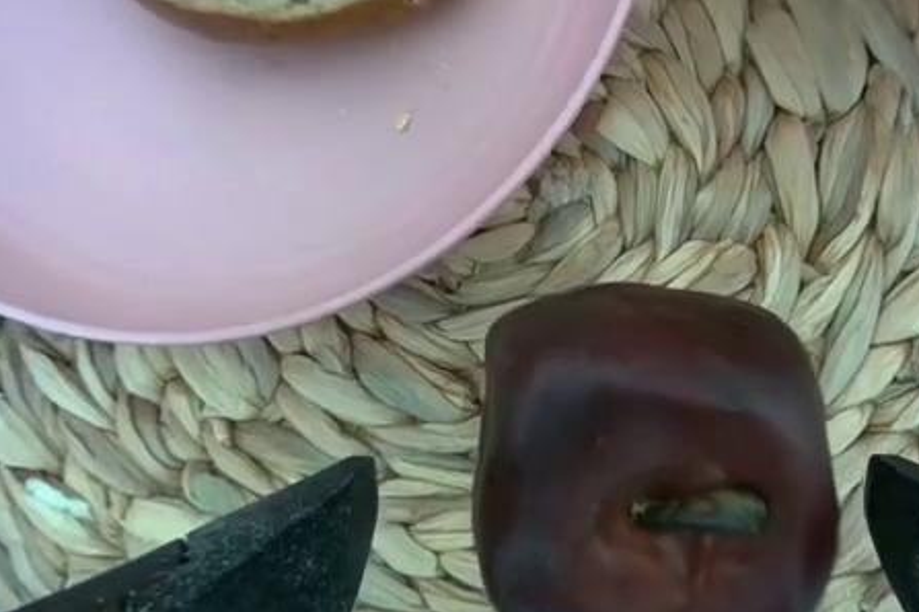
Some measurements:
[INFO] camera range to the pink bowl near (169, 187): 15.5 cm.
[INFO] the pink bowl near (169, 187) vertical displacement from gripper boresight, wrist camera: Up 4.1 cm.
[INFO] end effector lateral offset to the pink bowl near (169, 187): Left 10.1 cm.
